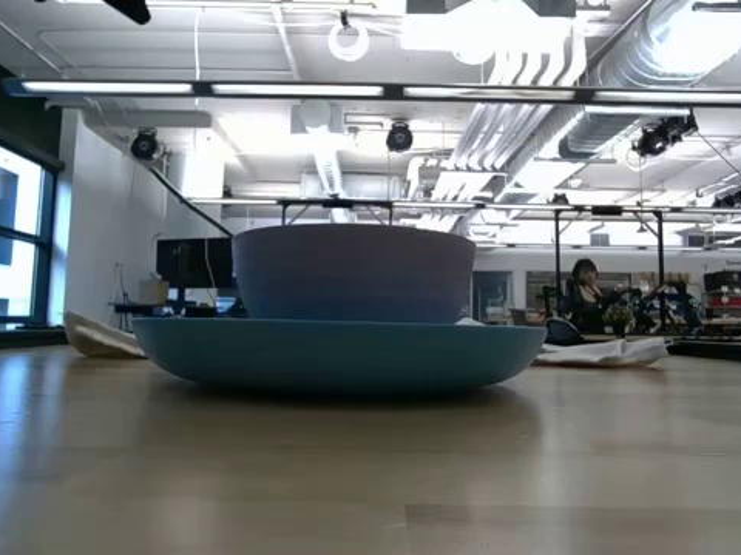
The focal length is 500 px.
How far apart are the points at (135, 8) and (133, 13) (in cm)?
0.4
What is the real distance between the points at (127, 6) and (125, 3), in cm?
0.3
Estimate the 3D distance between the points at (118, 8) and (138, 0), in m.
0.02
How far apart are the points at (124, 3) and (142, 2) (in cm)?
1.7
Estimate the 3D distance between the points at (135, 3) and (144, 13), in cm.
1.0
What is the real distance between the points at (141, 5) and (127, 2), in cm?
1.3
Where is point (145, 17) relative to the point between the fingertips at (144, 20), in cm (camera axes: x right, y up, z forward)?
0.3, 0.1, -0.4
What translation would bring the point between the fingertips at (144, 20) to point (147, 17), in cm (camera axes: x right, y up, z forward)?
0.4, 0.2, -0.2
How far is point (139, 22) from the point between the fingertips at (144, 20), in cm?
0.5
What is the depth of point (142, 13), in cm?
46.7
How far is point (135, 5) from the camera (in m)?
0.46
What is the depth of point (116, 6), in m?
0.46
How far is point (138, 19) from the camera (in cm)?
46.7
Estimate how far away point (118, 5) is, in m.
0.46
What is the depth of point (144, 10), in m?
0.47
